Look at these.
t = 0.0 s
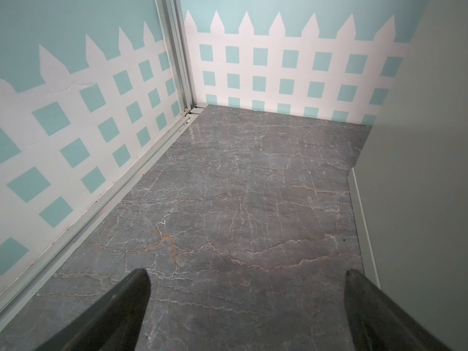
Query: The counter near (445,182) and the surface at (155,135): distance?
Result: 44.4 cm
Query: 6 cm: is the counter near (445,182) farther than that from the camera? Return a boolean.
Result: true
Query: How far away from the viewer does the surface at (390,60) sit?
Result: 32.4 cm
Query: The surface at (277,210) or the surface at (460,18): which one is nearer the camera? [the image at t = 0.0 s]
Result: the surface at (460,18)
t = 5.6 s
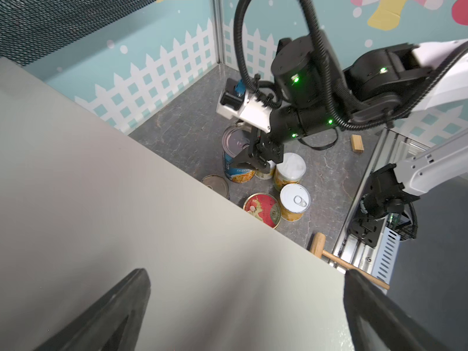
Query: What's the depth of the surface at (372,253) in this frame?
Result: 47.0 cm
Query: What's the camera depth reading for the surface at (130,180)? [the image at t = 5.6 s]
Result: 18.6 cm
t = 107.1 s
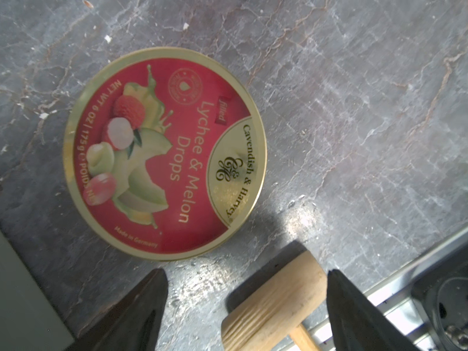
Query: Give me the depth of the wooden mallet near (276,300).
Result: 11.8 cm
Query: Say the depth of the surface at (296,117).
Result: 13.7 cm
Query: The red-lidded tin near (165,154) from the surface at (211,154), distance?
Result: 2.3 cm
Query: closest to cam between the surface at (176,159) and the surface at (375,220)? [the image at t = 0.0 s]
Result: the surface at (375,220)
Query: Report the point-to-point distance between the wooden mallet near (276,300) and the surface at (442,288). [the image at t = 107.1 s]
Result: 11.9 cm
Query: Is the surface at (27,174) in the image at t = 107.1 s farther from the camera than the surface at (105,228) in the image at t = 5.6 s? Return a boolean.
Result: false
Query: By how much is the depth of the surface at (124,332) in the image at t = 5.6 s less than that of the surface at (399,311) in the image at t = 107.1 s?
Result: 5.8 cm
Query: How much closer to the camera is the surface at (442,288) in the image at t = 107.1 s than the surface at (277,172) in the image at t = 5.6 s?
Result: 37.8 cm
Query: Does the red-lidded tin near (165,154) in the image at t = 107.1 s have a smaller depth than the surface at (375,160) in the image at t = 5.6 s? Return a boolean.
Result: true
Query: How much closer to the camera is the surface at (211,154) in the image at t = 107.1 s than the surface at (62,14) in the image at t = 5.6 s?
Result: 22.1 cm
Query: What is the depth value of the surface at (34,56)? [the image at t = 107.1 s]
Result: 13.6 cm
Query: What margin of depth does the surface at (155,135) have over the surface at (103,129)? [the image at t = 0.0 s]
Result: 11.1 cm
